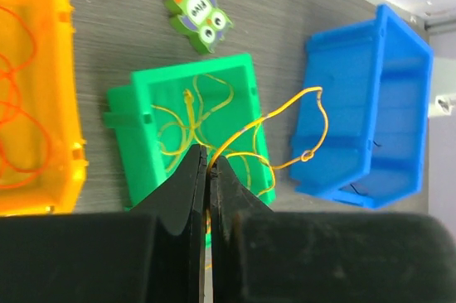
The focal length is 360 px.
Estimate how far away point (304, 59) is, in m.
0.504
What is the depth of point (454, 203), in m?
0.775
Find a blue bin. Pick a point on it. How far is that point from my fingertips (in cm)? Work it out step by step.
Where the fingertips would meet: at (208, 160), depth ≈ 14.9 cm
Blue bin: at (370, 57), depth ≈ 42.2 cm
Forward = object depth − fingertip depth = 42.2 − 14.9 = 27.3 cm
Right of the fingertips ≈ 18.6 cm
Down from the fingertips ≈ -8.7 cm
Straight-line distance = √(forward² + right² + down²) = √(27.3² + 18.6² + (-8.7)²) = 34.2 cm
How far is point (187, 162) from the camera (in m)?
0.126
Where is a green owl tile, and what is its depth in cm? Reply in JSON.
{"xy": [199, 20], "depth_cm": 36.7}
